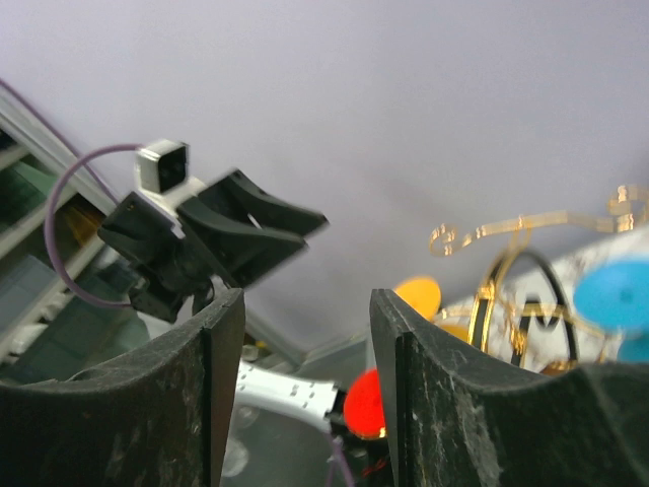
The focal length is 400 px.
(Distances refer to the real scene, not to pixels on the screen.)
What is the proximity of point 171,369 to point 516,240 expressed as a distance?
0.769 m

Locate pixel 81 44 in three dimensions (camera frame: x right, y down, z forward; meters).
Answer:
(-0.385, -0.317, 0.621)

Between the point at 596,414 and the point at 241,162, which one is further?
the point at 241,162

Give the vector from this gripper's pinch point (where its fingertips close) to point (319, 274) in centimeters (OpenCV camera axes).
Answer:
(-0.7, 4.3, 69.5)

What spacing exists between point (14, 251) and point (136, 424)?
3007 mm

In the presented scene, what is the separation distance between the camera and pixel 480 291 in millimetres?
385

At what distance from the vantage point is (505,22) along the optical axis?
540 millimetres

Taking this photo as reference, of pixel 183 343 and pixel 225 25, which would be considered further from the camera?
pixel 225 25

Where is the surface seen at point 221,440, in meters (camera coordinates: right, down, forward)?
(-0.030, 0.055, 0.112)

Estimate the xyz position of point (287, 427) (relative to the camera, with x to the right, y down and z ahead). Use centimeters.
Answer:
(-8.5, 39.7, 86.6)

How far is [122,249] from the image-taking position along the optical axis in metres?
0.430

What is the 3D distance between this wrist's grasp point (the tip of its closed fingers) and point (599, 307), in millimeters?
286

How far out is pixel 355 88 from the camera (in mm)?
609

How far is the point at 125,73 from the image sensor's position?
635 millimetres

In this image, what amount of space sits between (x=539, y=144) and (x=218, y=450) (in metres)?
0.677

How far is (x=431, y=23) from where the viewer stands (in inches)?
21.65

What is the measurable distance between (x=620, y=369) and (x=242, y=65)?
658mm

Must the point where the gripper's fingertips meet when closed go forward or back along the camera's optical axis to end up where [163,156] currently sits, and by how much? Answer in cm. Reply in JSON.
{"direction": "forward", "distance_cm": 22.2}

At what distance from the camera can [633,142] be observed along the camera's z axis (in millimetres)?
616

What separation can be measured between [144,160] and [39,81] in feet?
1.545

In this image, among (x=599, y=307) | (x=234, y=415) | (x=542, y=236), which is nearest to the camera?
(x=599, y=307)

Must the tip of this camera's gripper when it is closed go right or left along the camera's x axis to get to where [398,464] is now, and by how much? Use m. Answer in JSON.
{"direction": "right", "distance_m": 0.026}

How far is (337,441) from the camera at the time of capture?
611mm

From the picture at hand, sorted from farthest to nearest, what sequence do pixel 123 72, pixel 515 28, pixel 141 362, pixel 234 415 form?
pixel 234 415
pixel 123 72
pixel 515 28
pixel 141 362

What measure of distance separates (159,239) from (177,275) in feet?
0.149

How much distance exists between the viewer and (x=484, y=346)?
35.4 centimetres

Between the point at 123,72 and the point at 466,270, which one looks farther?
the point at 466,270
